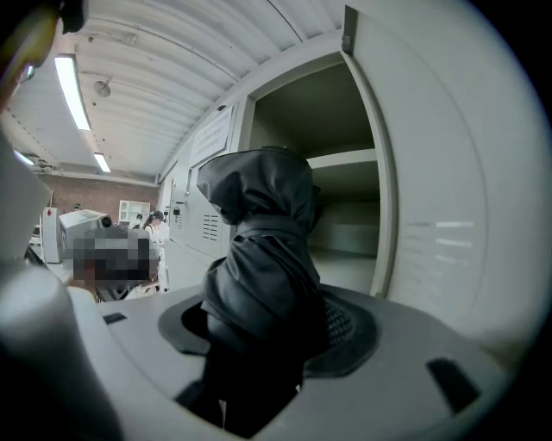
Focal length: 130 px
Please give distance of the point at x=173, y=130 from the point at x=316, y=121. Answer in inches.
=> 93.7
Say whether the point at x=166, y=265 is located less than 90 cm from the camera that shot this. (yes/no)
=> Yes
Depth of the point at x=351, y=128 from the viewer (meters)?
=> 0.343
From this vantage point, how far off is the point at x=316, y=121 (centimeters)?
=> 34.3
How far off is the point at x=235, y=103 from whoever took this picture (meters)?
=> 0.293
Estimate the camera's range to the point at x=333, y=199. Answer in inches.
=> 17.4
